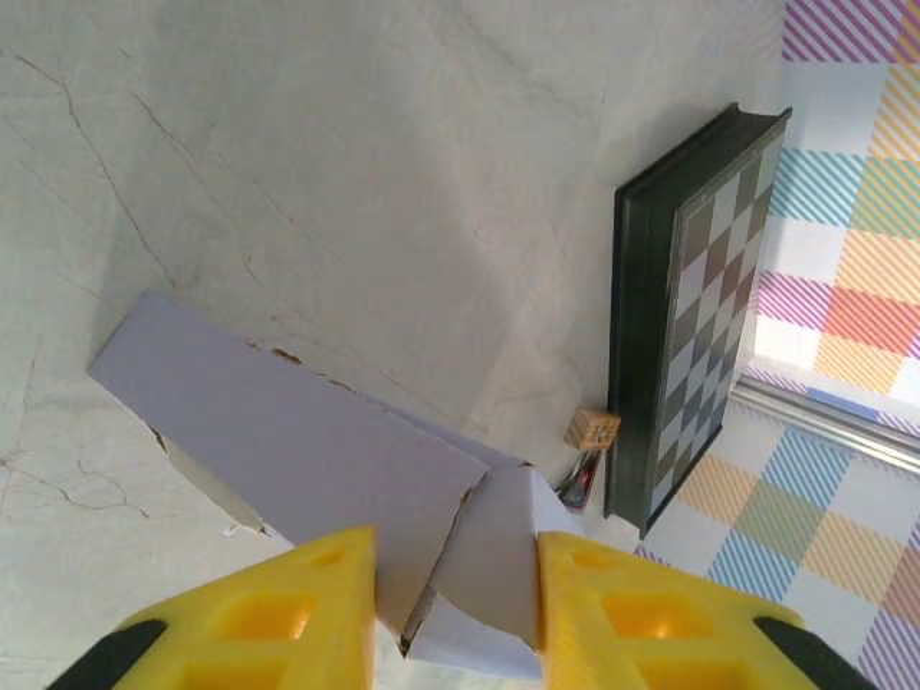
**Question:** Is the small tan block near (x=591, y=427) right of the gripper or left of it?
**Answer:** Right.

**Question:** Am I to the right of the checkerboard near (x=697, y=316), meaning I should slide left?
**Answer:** No.

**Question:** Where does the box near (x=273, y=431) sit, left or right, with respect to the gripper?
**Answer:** Left.

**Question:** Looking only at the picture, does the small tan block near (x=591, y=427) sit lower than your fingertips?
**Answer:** No.

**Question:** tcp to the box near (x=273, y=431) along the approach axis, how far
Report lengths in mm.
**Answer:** ~35 millimetres.

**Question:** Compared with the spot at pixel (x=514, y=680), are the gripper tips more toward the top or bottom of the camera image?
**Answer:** Top.

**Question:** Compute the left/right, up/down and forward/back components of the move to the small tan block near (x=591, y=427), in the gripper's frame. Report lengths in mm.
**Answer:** Right: 105 millimetres / down: 169 millimetres / forward: 287 millimetres.

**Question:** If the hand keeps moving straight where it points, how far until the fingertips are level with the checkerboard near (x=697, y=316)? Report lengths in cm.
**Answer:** ~33.2 centimetres.

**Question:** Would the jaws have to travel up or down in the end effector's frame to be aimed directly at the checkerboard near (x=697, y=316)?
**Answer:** Down.

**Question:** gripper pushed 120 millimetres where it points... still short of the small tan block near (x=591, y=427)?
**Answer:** Yes.

